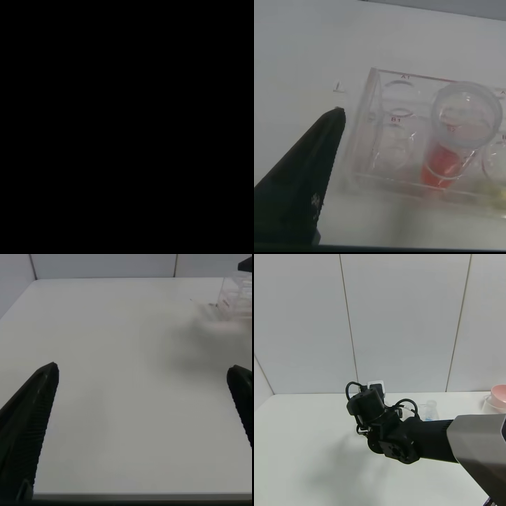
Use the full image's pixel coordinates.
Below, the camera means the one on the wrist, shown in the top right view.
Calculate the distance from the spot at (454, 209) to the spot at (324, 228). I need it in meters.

0.107 meters.

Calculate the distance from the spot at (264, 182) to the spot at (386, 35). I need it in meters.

0.253 meters.

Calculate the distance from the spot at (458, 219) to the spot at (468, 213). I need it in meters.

0.010 meters.

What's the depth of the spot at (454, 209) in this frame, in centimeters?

18.3 centimeters.

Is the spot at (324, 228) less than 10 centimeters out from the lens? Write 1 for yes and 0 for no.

0

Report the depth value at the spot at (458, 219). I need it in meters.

0.179 meters.

